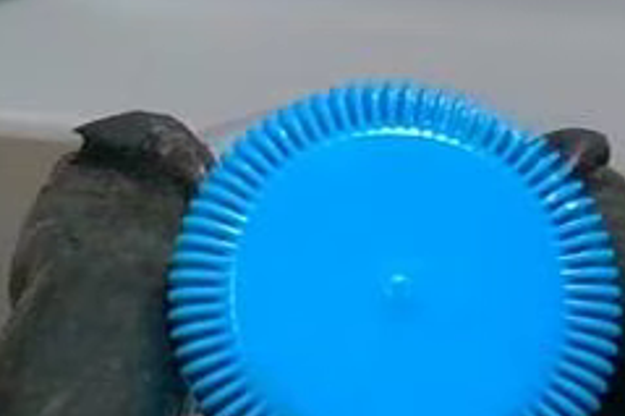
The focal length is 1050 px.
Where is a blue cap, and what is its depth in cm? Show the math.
Location: (396, 278)
Endpoints: (171, 306), (618, 306)
Apparent size = 618 - 171 = 447 px
Actual size ≈ 3.0 cm
Distance = focal length × actual size / apparent size = 1050 × 3.0 / 447 = 7.0 cm
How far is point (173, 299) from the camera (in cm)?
7.2
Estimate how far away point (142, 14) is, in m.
0.322
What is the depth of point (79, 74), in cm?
29.9
